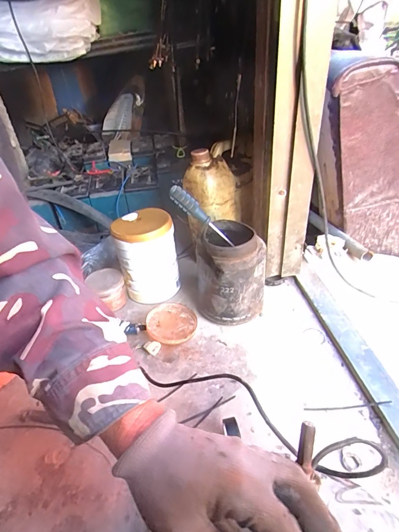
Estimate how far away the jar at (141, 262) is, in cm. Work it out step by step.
Edges: (137, 210), (163, 302)
Physical size ~ 21.1 cm
Size in the image = sqrt((163 - 137)**2 + (302 - 210)**2) = 96 px
Focal length ~ 340 px
Depth = focal length * physical size / size in the image = 340 * 21.1 / 96 = 74.7 cm
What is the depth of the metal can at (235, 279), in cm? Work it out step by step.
Edges: (230, 220), (230, 325)
Physical size ~ 21.0 cm
Size in the image = 325 - 220 = 105 px
Depth = focal length * physical size / size in the image = 340 * 21.0 / 105 = 68.0 cm
